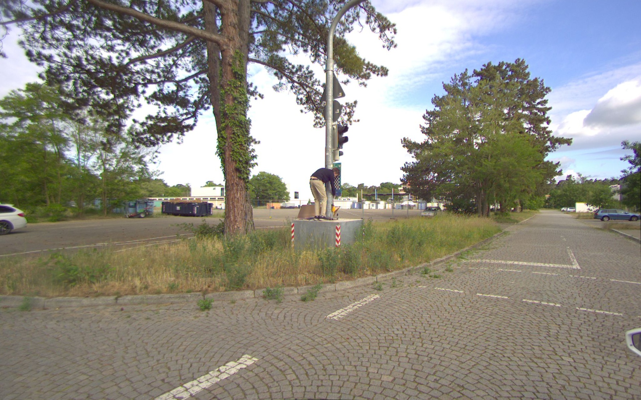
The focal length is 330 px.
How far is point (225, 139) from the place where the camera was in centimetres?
973

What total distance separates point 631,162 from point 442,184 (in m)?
15.5

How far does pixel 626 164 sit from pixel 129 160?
41.7 m

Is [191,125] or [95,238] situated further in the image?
[191,125]

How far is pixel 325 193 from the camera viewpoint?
8535mm

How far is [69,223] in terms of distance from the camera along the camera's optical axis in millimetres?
20033

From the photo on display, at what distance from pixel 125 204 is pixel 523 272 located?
109ft

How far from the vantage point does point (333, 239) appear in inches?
311

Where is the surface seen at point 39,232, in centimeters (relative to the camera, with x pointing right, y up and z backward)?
(-1314, -132, -1523)

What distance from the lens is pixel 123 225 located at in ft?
58.5

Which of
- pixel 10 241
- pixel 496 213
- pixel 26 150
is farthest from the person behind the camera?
pixel 496 213

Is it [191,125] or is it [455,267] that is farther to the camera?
[191,125]

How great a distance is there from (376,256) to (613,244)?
11.7 metres

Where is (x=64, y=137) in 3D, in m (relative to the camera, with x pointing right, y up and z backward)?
(-18.83, 4.58, -23.97)

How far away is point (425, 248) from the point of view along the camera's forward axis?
9157 millimetres

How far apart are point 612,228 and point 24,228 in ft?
114

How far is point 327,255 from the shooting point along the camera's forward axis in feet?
21.0

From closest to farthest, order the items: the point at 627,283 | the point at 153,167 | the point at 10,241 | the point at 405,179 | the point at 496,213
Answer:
the point at 627,283 < the point at 10,241 < the point at 153,167 < the point at 496,213 < the point at 405,179

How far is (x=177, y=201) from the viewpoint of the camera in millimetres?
38293

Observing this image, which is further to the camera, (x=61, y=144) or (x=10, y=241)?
(x=61, y=144)

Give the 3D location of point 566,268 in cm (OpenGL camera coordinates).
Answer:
(583, -152, -788)

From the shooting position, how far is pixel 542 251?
1063cm

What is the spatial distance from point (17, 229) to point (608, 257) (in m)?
24.9
